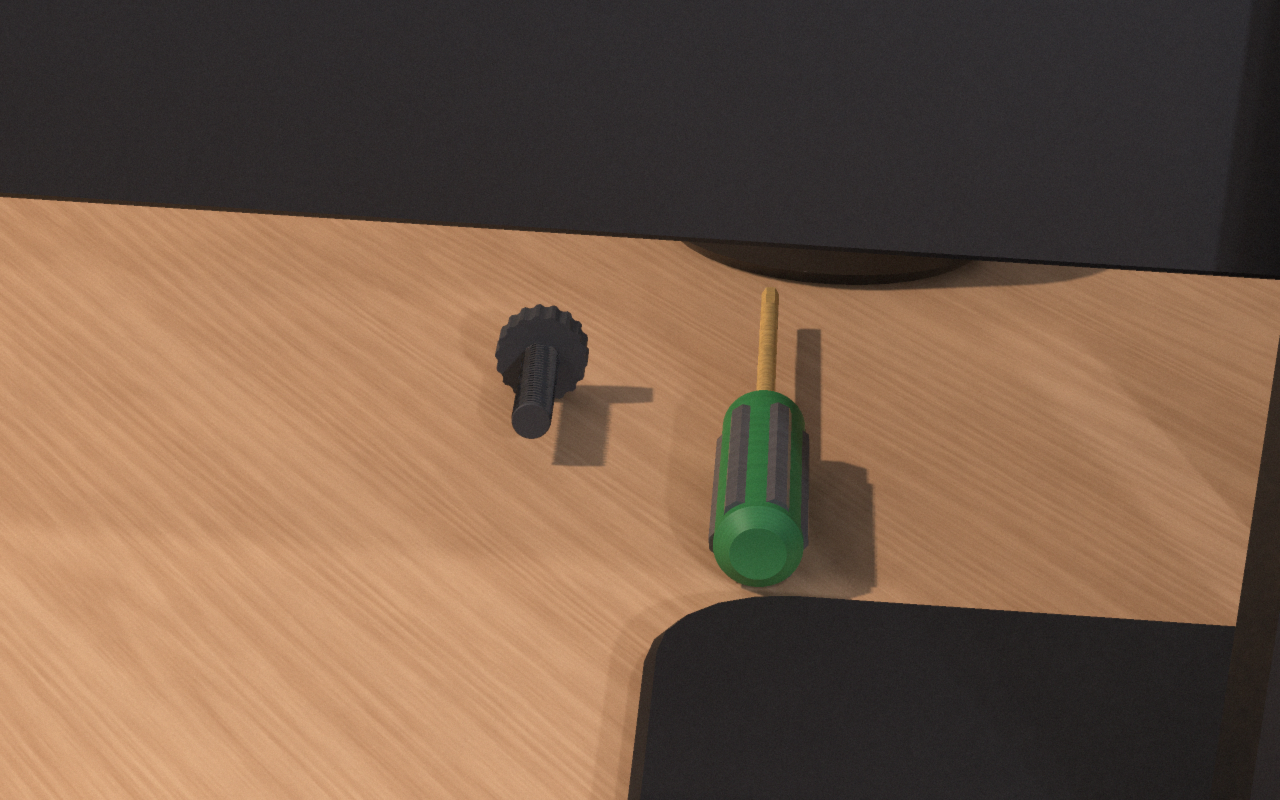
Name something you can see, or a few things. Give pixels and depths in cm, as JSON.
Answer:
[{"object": "bolt", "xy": [540, 364], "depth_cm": 55.9}]

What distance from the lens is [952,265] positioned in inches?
25.64

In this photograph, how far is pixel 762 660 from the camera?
457mm

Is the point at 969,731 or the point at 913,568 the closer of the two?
the point at 969,731

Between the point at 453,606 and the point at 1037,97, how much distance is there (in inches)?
7.05

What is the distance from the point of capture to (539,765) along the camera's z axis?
1.451 ft

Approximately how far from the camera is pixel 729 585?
503mm

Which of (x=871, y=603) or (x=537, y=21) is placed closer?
(x=537, y=21)

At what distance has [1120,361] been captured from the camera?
2.003 feet

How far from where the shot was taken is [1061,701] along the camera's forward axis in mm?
449

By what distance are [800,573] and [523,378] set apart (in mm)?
79

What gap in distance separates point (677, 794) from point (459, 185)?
0.109m

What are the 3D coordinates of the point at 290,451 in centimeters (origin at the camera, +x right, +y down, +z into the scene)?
(-6.9, 1.0, 54.7)

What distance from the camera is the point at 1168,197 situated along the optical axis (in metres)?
0.355

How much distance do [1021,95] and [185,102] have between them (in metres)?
0.108

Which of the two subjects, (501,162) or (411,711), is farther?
(411,711)

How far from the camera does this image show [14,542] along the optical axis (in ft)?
1.657

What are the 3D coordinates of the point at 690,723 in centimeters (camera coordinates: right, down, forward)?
(0.8, 5.1, 43.7)
